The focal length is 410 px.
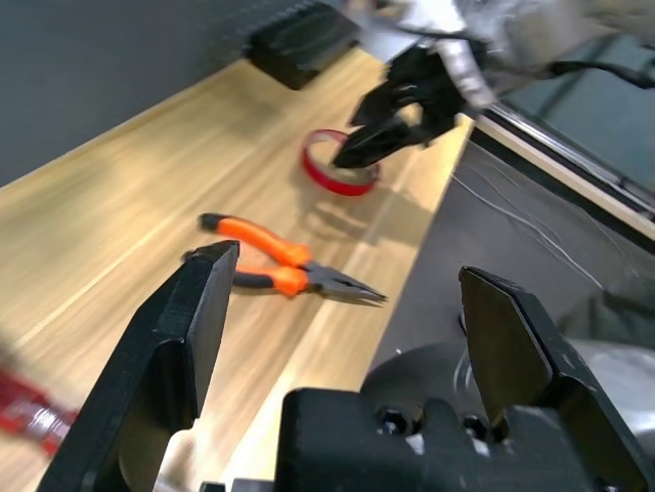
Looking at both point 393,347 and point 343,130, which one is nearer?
point 343,130

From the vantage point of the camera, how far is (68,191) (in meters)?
0.311

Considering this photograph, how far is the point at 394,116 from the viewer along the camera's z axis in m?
0.325

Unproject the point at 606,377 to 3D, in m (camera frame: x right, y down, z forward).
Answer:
(0.223, 0.100, 0.308)

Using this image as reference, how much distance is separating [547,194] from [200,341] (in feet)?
6.078

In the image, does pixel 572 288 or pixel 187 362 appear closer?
pixel 187 362

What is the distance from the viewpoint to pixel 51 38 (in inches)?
9.92

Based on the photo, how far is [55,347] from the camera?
0.241 m

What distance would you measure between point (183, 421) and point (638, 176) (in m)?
1.889

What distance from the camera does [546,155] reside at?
1416 millimetres

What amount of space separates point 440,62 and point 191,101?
0.842 ft

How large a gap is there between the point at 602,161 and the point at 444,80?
60.03 inches

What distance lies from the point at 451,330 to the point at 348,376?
2.972 feet

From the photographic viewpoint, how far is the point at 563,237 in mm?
1532

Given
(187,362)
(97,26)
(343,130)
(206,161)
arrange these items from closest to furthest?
1. (187,362)
2. (97,26)
3. (206,161)
4. (343,130)

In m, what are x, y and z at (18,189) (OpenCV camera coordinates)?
(-0.221, -0.045, 0.291)

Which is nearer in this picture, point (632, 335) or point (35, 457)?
point (35, 457)

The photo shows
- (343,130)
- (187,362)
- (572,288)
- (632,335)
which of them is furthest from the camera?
(572,288)

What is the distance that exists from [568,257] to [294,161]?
1426 mm

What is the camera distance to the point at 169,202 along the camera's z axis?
1.092ft

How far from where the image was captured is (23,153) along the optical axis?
0.279m

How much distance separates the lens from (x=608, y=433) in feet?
0.219

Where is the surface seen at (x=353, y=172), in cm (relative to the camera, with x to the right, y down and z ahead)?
(3.4, -8.3, 42.8)
